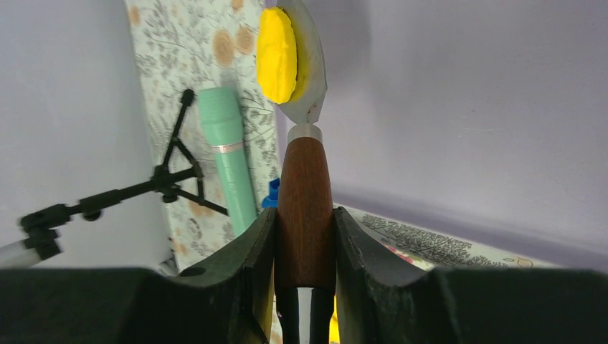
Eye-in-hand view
The offset in depth of the point at 422,192 relative to the point at 337,216 is 11 cm.
For the point at 535,229 versus the point at 162,125, the deeper object is the point at 162,125.
The camera depth at the point at 404,97 is 22 cm.
The distance between the lens and the point at 102,321 is 3 cm.
The range from the camera to the point at 224,327 is 6 cm.
